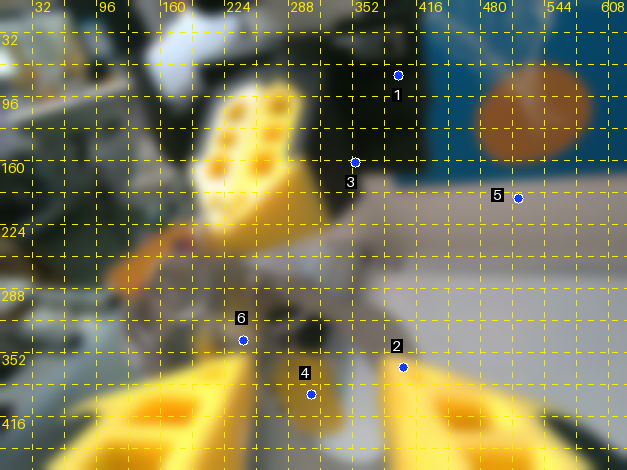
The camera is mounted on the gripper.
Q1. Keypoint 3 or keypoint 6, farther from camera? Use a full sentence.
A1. Comparing keypoint 6 and keypoint 3, the more distant object is keypoint 3.

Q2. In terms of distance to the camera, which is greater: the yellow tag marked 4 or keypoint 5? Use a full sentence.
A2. Of the yellow tag marked 4 and keypoint 5, the more distant from the viewpoint is keypoint 5.

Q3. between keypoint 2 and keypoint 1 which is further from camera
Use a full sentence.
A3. Between keypoint 2 and keypoint 1, the greater distance from the camera belongs to keypoint 1.

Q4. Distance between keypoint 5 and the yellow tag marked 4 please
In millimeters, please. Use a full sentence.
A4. Keypoint 5 and the yellow tag marked 4 sit about 664 millimeters from each other.

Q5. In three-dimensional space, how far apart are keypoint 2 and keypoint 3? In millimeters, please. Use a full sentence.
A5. The real-world distance between keypoint 2 and keypoint 3 is approximately 102 millimeters.

